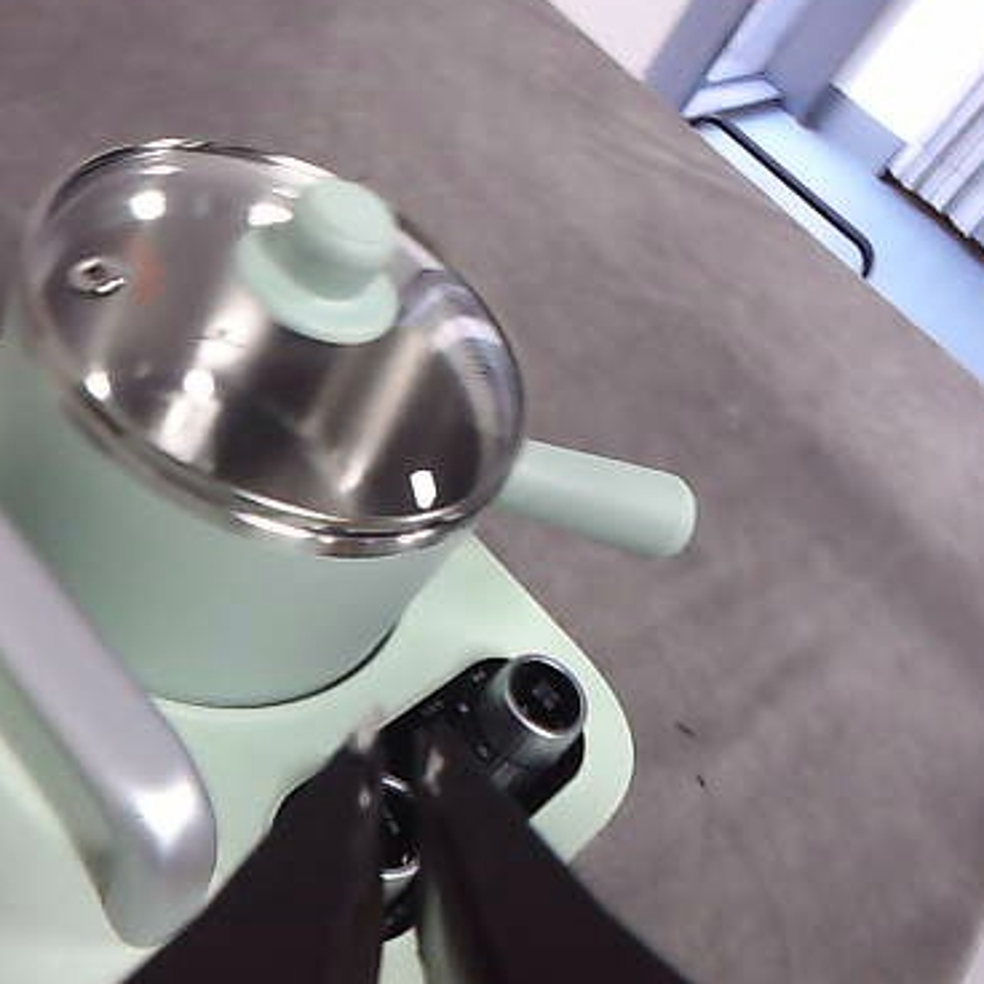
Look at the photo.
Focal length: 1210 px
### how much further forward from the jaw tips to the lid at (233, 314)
22.7 centimeters or so.

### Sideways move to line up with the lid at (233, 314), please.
From here, 4.7 centimeters to the left.

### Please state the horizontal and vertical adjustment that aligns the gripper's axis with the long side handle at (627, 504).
You'd move 7.8 centimeters to the right and 8.5 centimeters down.

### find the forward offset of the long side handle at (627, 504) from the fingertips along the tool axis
That'd be 28.7 centimeters.

